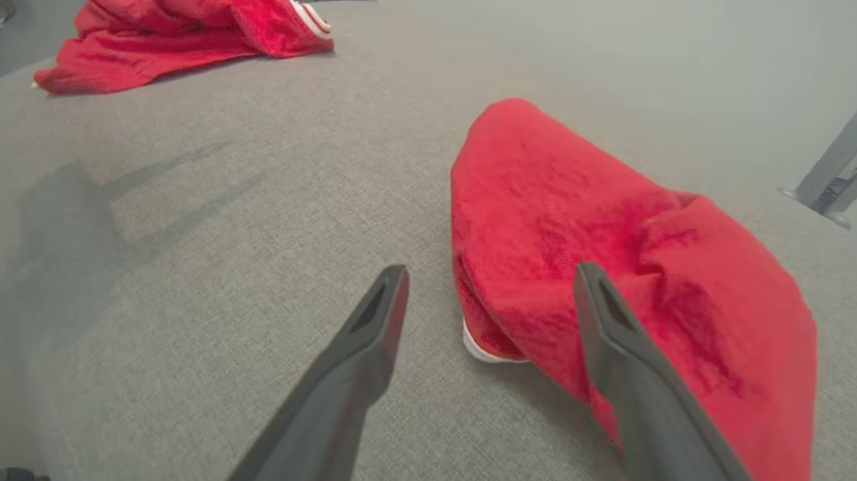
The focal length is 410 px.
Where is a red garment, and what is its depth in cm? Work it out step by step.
Position in the image: (209, 17)
Opposite edges: (60, 50), (302, 3)
Size in the image = √((302 − 60)² + (50 − 3)²) = 247 px
Physical size ≈ 20.6 cm
Distance from the camera = focal length × physical size / size in the image = 410 × 20.6 / 247 = 34.2 cm
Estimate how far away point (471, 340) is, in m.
0.178
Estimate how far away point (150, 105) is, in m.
0.320
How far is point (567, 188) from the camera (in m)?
0.163
